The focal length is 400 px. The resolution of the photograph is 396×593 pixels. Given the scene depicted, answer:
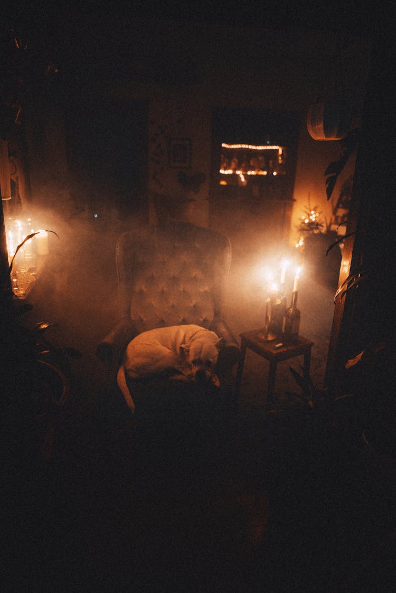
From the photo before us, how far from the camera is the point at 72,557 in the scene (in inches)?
66.4

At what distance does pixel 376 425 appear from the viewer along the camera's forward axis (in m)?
1.42

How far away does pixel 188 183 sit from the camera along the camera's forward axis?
14.6ft

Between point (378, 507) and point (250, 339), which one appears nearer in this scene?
point (378, 507)

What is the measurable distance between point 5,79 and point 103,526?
222 cm

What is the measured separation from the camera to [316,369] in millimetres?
3385

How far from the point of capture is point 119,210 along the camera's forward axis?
4.25 metres

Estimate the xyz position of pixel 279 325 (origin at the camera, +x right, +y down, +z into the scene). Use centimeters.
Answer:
(52, 19, 260)

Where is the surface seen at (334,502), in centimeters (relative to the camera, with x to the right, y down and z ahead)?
(47, 72, 140)

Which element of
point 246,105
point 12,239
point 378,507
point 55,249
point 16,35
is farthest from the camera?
point 246,105

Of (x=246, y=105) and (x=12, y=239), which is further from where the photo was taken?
(x=246, y=105)

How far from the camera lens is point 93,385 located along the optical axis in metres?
3.17

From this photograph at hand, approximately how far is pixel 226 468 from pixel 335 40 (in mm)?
4505

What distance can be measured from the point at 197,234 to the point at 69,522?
1835mm

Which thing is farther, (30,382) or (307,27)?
(307,27)

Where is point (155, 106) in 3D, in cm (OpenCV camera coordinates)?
(-44, -196, 416)

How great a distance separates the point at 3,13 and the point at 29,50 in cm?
49

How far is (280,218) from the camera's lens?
4.84 metres

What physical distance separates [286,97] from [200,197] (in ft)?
4.79

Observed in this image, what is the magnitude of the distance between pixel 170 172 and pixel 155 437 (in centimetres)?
307

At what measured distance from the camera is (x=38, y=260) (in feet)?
9.68

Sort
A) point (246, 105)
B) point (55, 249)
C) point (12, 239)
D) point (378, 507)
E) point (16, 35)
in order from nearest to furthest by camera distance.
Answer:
point (378, 507) → point (16, 35) → point (12, 239) → point (55, 249) → point (246, 105)

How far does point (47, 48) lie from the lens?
12.2ft
